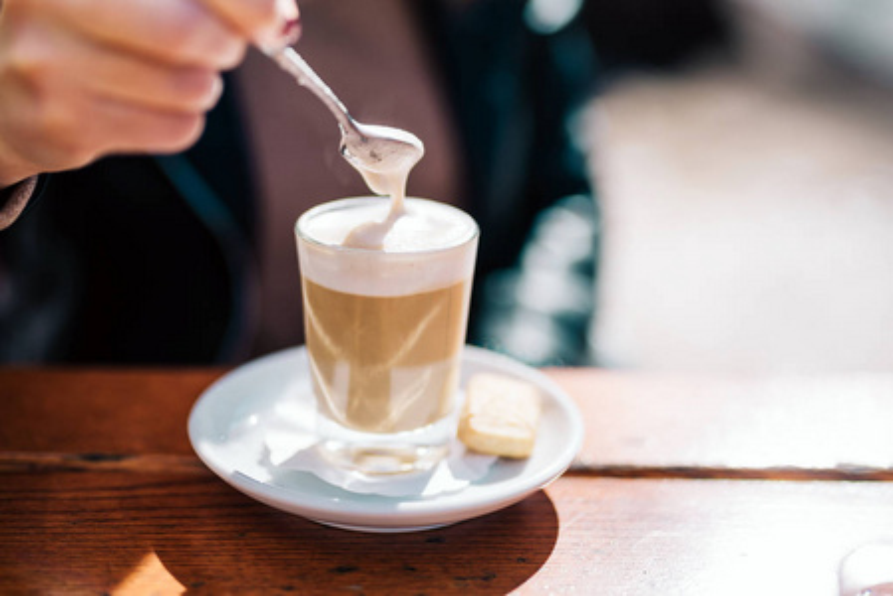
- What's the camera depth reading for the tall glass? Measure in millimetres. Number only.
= 481
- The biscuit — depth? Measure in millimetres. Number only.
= 497
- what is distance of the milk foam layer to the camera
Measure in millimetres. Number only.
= 475
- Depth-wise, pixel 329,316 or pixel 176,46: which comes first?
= pixel 176,46
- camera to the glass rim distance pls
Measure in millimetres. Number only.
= 468
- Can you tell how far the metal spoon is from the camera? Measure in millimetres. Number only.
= 462
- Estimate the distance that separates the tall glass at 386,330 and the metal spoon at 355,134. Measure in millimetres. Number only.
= 72
